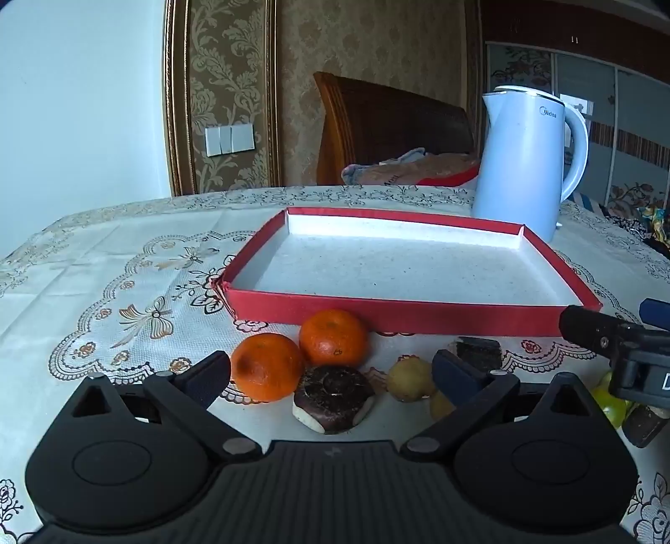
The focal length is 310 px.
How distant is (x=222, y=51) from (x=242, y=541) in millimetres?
1071

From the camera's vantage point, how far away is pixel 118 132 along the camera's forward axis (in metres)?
0.661

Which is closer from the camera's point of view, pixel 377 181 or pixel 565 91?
pixel 377 181

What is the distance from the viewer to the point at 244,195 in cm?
58.6

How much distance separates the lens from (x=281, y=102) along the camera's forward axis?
1028 millimetres

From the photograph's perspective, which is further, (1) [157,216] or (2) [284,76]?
(2) [284,76]

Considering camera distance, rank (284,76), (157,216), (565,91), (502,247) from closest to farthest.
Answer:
1. (502,247)
2. (157,216)
3. (284,76)
4. (565,91)

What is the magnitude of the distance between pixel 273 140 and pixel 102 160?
0.585m

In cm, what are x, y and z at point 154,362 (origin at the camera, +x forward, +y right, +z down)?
(19.5, -12.7, 6.1)

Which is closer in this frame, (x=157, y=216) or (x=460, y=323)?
(x=460, y=323)

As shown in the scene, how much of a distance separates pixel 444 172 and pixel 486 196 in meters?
1.001

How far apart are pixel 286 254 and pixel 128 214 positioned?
1.332ft

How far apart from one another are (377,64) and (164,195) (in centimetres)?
125.6

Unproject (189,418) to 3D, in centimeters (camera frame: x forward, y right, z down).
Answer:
(6.8, -3.6, 3.5)

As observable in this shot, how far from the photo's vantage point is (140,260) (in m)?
0.340

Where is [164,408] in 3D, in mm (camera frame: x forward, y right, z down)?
(72, -46, 36)

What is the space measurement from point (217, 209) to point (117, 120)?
53.5cm

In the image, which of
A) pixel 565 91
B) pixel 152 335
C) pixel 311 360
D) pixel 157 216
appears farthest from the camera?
pixel 565 91

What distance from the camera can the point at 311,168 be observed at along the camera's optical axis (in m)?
1.262

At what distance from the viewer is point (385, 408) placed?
0.171 metres

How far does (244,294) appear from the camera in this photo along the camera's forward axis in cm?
22.2

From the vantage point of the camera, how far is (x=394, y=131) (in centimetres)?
143.4

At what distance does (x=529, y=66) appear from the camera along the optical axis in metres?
2.354
